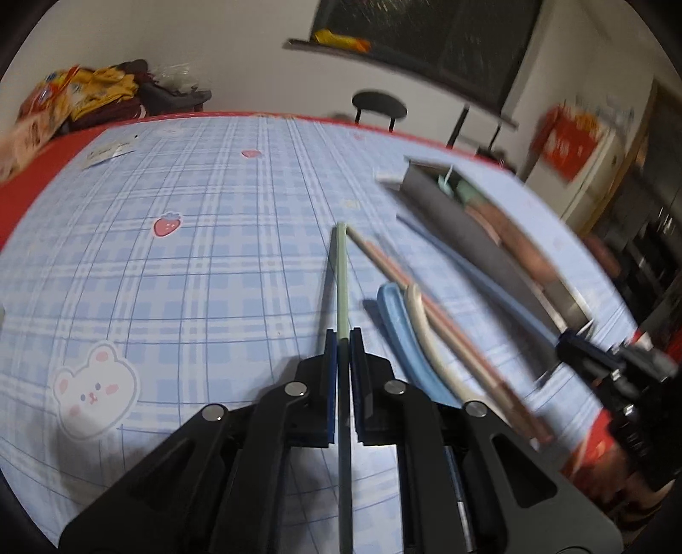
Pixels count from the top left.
Operator: I'd like the distance from the camera to the surface at (358, 477).
Robot: It's 9.9 centimeters away.
Operator: what is distance of the green chopstick at (341, 273) to the camera
Robot: Maybe 17.9 centimeters.
Operator: what depth is the cloth at (192, 264) at
Robot: Approximately 15.9 centimeters.
Operator: What's the distance to the surface at (301, 193) from the camera position?
Robot: Depth: 25.0 centimeters.
Operator: Please tell me the depth of the surface at (382, 180) as seen from the camera.
Robot: That's 32.0 centimeters.
Operator: is the surface at (374, 480) more distant from the lens than the surface at (292, 303)
Yes or no?
Robot: No
Operator: Is the surface at (360, 129) further away from the camera than the surface at (356, 103)? Yes or no?
Robot: No
